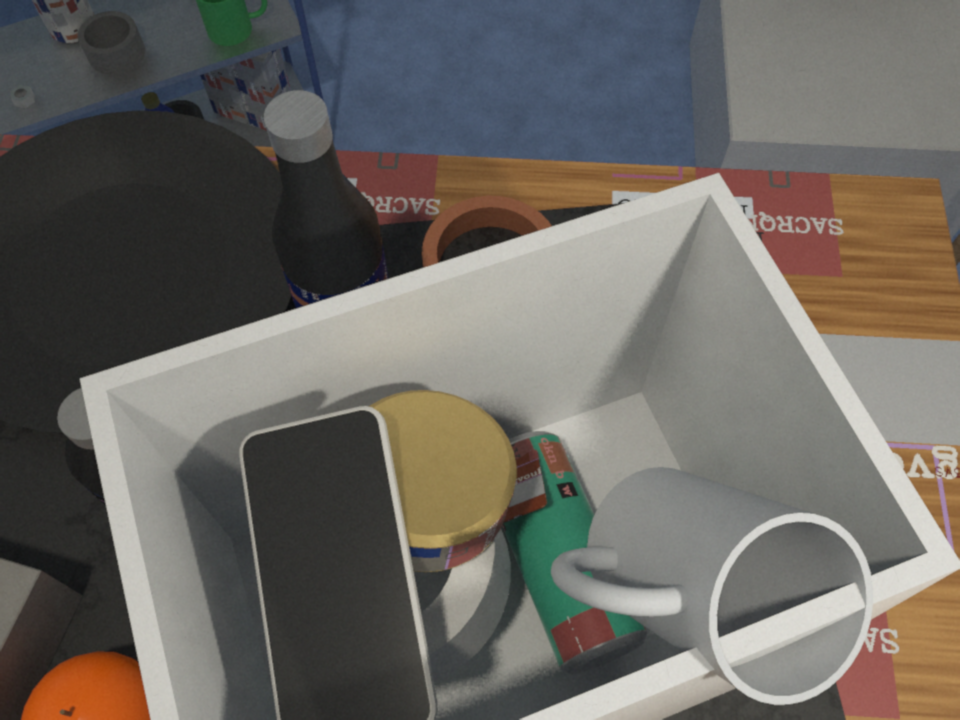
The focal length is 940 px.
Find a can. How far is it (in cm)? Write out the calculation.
Pixel: (448, 475)
Edges: (431, 390), (475, 556)
Size in pixels = sqrt((475 - 431)^2 + (556 - 390)^2) = 172 px
Physical size ≈ 8.3 cm
Distance from the camera = focal length * physical size / size in pixels = 940 * 8.3 / 172 = 45.4 cm
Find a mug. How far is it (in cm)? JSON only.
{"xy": [693, 563], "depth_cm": 34.6}
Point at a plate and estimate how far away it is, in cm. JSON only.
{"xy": [127, 249], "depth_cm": 68.4}
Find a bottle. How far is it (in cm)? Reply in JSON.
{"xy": [319, 207], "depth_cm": 48.7}
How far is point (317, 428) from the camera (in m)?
0.426
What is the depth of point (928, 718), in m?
0.541
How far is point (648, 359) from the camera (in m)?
0.586
